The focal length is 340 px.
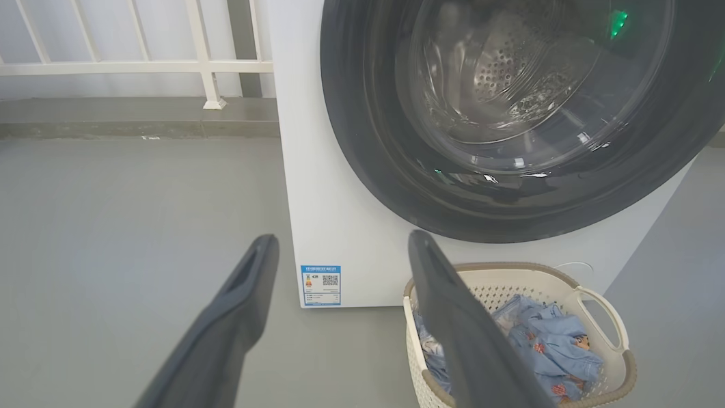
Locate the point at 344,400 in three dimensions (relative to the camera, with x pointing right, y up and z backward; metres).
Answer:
(-0.027, -0.282, -0.503)

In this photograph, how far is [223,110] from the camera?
1125 millimetres

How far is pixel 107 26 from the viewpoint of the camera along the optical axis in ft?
3.167

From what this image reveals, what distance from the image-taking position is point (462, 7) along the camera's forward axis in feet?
1.192

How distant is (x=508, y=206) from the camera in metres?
0.446

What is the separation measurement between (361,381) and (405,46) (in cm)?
47.0

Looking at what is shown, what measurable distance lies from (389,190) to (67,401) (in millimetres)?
541

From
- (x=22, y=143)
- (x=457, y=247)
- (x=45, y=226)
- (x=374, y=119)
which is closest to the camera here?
(x=374, y=119)

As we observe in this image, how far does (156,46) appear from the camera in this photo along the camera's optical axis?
1017mm

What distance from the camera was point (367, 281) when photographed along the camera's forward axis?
0.563m

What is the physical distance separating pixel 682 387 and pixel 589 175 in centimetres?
40.1

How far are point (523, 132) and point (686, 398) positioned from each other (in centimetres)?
48.6

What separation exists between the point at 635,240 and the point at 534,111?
29.4 cm

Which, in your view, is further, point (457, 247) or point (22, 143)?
point (22, 143)

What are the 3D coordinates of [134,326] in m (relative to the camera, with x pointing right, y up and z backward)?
(-0.387, -0.208, -0.572)

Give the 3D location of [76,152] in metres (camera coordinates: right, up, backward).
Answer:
(-0.900, 0.160, -1.015)

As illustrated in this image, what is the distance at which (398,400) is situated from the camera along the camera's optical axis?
50.6 cm

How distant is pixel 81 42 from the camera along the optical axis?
0.983 m

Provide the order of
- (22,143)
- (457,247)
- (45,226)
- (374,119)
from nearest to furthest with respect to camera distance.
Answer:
1. (374,119)
2. (457,247)
3. (45,226)
4. (22,143)

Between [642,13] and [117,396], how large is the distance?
2.723 ft

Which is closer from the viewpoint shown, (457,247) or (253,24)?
(457,247)

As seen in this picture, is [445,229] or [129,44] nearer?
[445,229]

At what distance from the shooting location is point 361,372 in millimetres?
535
